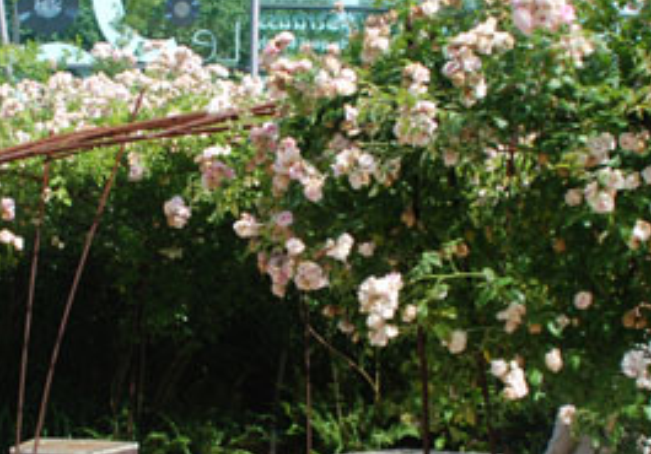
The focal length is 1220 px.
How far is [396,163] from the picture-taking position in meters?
4.21

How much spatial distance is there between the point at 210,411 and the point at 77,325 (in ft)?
4.54

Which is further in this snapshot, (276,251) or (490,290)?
(276,251)

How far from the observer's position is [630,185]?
12.1 ft

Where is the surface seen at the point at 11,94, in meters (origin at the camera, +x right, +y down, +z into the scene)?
(-2.43, -1.03, 9.33)

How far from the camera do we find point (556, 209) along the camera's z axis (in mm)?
4056

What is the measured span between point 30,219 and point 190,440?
2.30 m

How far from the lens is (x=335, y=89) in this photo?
4264mm

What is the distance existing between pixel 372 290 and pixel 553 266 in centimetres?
65

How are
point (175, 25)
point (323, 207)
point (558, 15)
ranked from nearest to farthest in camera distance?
point (558, 15), point (323, 207), point (175, 25)

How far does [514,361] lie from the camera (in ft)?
12.9

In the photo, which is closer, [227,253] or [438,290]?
[438,290]

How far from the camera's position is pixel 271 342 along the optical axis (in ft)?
34.6

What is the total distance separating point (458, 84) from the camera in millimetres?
3977

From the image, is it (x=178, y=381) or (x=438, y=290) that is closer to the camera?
(x=438, y=290)

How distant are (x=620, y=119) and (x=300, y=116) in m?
1.22

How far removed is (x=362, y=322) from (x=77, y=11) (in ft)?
41.6

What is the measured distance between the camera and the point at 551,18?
12.4 feet

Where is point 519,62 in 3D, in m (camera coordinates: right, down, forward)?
(0.61, -0.52, 3.97)

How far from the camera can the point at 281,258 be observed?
15.0ft

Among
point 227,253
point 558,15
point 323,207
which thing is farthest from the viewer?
point 227,253

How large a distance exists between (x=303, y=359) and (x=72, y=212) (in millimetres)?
2416

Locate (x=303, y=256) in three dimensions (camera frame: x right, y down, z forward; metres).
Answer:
(-0.08, 0.11, 4.44)
